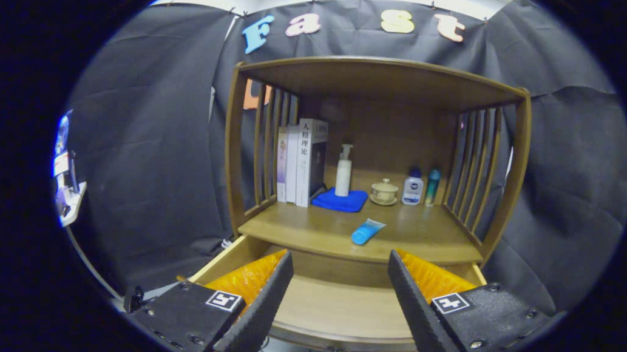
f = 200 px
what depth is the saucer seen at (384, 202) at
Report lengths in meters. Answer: 0.528 m.
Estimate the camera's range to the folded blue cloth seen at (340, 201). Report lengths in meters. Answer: 0.532 m.
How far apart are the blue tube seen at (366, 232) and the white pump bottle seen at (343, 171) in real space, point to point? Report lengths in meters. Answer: 0.251 m.
